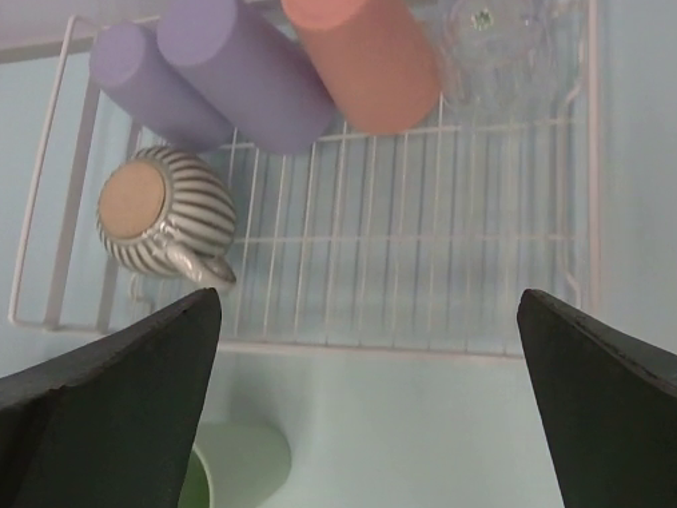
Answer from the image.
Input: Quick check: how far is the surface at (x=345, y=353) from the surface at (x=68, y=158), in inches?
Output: 15.5
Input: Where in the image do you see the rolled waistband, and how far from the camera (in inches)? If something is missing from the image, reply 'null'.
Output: null
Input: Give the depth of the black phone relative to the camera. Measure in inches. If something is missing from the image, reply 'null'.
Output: null
